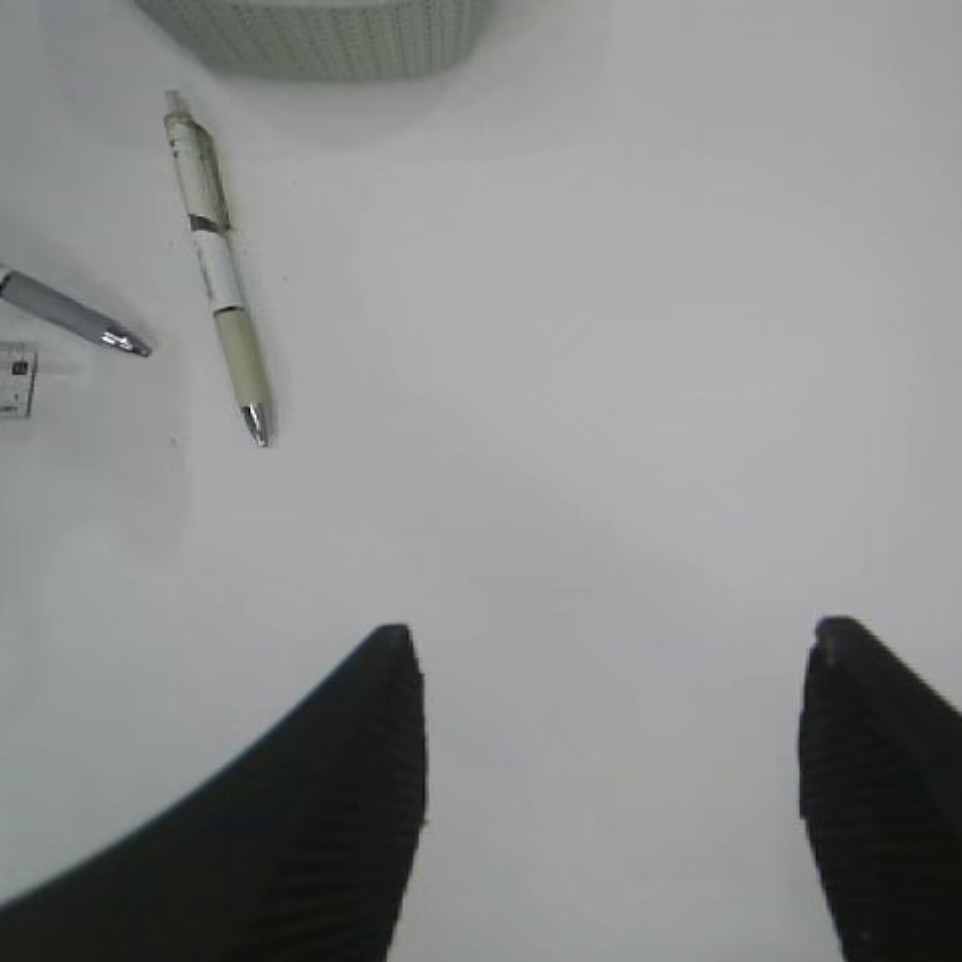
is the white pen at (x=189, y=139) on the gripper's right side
nope
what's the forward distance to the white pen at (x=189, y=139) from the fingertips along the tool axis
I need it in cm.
31.6 centimeters
